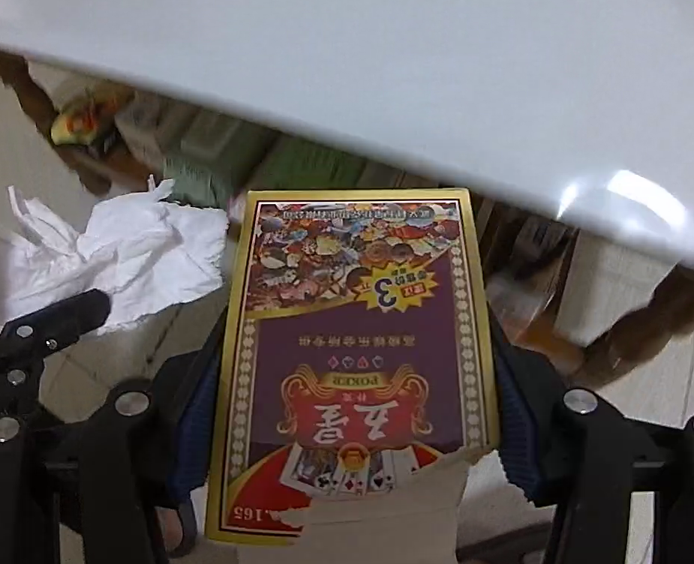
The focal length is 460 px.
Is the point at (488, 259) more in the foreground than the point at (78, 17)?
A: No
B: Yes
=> A
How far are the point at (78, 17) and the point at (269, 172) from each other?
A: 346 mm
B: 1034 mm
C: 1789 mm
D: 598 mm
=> A
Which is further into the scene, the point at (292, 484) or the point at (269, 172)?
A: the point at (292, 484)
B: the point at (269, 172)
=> B
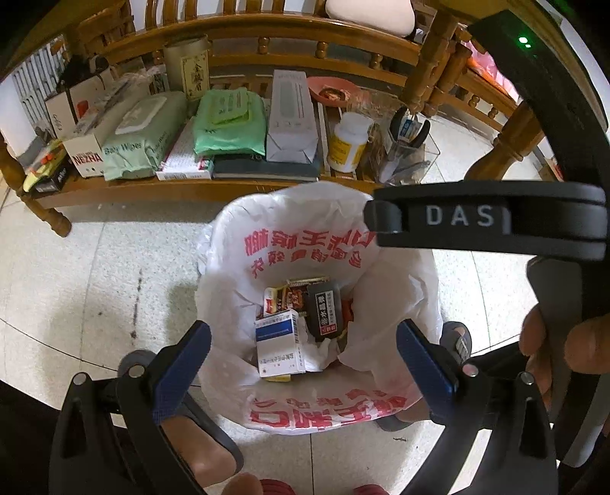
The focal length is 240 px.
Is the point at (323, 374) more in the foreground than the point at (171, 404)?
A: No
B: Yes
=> A
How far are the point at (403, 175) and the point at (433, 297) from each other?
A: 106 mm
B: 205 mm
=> B
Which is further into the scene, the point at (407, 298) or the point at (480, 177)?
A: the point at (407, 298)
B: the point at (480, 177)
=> B
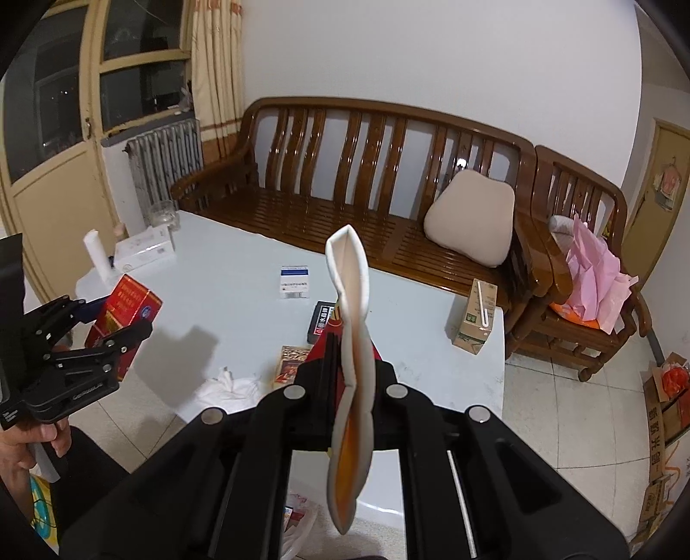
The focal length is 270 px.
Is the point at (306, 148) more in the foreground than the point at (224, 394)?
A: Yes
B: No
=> B
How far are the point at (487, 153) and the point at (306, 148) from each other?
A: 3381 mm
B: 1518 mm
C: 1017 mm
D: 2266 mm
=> C
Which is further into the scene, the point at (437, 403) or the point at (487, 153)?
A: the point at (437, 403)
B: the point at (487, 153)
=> B
